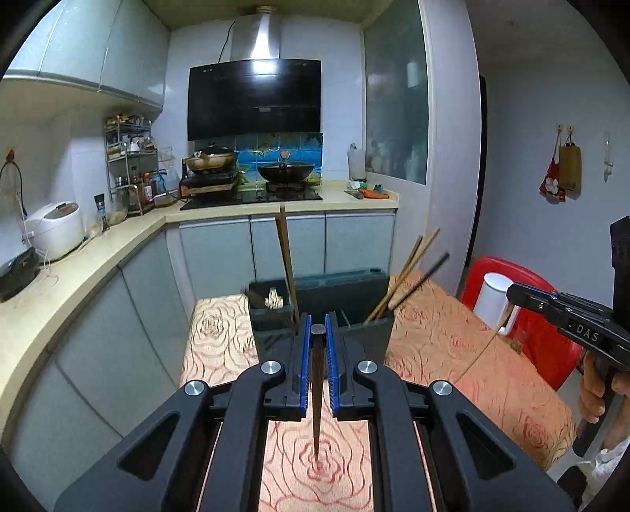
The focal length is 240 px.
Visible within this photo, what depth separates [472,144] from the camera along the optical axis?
85.3cm

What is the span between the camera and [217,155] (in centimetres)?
111.9

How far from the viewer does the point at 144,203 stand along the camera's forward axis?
110.9cm

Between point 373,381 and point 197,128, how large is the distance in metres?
1.63

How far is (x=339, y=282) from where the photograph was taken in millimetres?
348

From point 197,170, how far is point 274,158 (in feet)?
1.83

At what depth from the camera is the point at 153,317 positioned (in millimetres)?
846

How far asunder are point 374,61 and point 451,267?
1.39m

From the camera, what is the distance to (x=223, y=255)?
1.16 metres

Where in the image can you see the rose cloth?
[315,485]

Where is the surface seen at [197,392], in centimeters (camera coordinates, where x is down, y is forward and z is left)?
(4.2, 6.3, 3.7)

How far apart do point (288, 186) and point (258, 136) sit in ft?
1.50

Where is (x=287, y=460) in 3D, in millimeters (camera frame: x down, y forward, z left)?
(262, 239, 36)

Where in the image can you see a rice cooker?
(55, 230)

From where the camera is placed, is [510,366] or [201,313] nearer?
[510,366]

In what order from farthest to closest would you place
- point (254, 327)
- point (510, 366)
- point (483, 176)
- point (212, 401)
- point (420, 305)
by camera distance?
1. point (483, 176)
2. point (420, 305)
3. point (510, 366)
4. point (254, 327)
5. point (212, 401)

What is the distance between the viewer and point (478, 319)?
490 mm

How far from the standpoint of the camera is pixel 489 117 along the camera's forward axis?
157.5 centimetres

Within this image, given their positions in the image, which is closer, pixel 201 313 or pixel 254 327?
pixel 254 327
